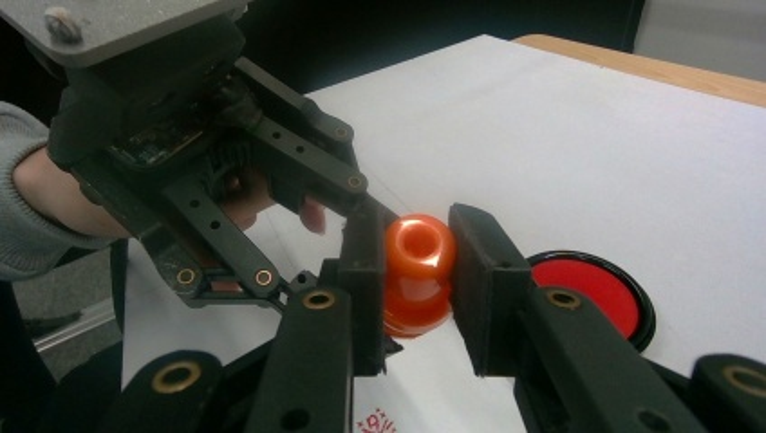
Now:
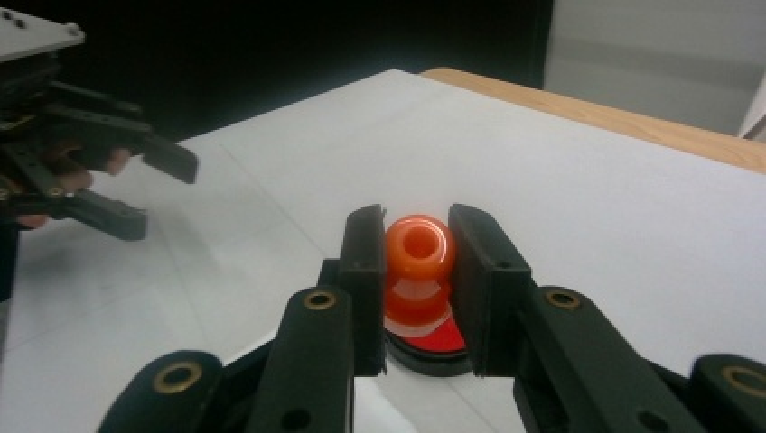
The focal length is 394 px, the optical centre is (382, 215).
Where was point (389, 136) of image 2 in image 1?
[487, 106]
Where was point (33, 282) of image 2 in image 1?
hidden
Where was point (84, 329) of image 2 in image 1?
hidden
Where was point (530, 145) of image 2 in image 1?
[655, 121]
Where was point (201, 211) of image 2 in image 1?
hidden
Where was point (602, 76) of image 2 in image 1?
[708, 46]
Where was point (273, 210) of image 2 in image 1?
[369, 180]
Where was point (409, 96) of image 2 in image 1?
[505, 64]
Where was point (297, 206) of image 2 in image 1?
[394, 177]
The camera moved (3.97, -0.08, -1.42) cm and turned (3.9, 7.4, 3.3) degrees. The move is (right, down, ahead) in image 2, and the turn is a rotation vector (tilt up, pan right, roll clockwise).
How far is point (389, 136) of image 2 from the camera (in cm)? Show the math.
Match in image 1: (487, 106)
Lens distortion: small
With the camera's turn undone = (487, 106) rotated by (-3.9, -7.4, -3.3) degrees = (427, 132)
Parallax in x = 427 - 389 = 38 px
Pixels from centre = 427 - 382 = 45 px
Depth = (focal length * move right - pixels from centre * move ahead) / parallax = (394 * 3.97 - 45 * (-1.42)) / 38 = (1564.18 - (-63.9)) / 38 = 1628.08 / 38 = 42.8 cm
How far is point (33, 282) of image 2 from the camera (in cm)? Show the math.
Match in image 1: hidden, so can't triangulate
Estimated depth ~ 29.7 cm
